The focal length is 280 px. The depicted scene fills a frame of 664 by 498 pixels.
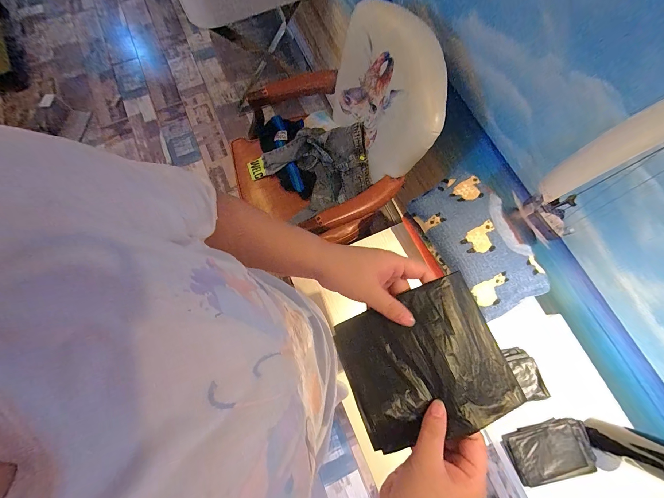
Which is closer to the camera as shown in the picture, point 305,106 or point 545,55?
point 545,55

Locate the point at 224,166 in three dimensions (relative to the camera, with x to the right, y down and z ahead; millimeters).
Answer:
(-621, -480, 1616)

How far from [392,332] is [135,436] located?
0.236m

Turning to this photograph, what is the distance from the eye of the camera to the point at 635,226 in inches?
20.70

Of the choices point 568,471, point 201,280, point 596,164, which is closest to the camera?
point 201,280

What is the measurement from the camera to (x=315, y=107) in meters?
1.133

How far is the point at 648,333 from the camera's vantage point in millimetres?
573

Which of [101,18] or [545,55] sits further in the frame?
[101,18]

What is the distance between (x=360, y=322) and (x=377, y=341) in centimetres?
2.8

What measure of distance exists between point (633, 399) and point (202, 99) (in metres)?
2.022

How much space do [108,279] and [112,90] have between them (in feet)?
6.158

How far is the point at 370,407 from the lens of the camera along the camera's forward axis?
0.295 m

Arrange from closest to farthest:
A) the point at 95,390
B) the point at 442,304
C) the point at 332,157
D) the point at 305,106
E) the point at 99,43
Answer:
1. the point at 95,390
2. the point at 442,304
3. the point at 332,157
4. the point at 305,106
5. the point at 99,43

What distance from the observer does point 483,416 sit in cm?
27.3

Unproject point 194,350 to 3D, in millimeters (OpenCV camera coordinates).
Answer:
(-100, 74, 203)

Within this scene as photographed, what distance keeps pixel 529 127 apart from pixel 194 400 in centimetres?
83.6

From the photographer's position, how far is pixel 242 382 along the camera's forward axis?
21.6 cm

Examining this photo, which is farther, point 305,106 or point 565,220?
point 305,106

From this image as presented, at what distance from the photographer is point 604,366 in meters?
0.663

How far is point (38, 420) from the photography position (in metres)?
0.139

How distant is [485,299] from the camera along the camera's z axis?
2.016 ft

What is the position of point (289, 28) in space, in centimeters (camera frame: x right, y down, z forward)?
(-20.6, -107.0, 135.4)

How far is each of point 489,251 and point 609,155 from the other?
0.261 metres
